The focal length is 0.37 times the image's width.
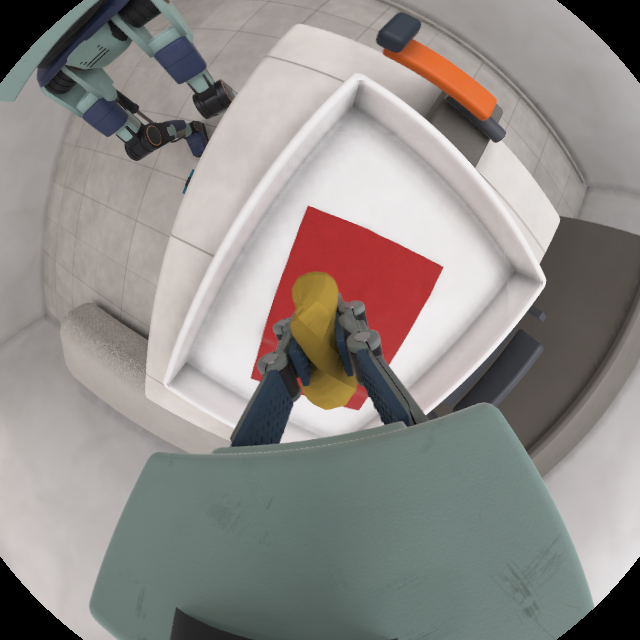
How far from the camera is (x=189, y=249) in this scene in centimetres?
29.9

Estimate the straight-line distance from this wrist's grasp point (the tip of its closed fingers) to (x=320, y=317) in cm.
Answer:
5.2

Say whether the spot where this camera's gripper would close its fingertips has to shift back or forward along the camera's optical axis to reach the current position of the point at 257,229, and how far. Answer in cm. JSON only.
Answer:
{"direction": "forward", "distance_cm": 10.7}

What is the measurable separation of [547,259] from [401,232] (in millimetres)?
838

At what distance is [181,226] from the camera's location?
0.933 feet

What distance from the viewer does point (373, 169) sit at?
246 mm

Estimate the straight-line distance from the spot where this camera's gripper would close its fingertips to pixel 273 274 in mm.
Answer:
159

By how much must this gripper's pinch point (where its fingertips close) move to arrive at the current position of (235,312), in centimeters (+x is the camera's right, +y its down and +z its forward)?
(-12.2, -1.1, 15.7)

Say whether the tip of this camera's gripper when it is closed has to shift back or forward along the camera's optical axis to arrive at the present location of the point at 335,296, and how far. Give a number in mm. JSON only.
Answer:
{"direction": "back", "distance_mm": 43}

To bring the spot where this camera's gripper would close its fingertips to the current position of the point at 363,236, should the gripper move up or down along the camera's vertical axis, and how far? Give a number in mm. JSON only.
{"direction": "up", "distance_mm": 103}

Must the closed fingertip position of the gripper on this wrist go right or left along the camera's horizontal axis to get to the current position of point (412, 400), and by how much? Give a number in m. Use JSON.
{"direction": "right", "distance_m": 0.031}

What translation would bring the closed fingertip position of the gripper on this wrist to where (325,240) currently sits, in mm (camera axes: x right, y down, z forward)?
(5, -98, 113)

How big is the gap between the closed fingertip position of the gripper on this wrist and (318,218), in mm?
159

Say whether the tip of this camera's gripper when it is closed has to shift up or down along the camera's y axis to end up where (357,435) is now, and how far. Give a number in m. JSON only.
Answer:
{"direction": "down", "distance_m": 0.026}

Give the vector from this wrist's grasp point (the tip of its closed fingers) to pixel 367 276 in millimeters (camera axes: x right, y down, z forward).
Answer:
(60, -57, 133)

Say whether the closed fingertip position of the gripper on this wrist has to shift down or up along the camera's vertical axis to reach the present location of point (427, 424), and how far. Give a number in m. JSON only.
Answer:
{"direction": "down", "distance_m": 0.021}

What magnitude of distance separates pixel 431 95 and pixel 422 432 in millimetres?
390

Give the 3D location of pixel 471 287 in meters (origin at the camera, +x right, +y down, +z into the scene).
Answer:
(0.225, -0.048, 0.306)

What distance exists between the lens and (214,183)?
0.858ft

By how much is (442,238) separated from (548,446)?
81.5 centimetres
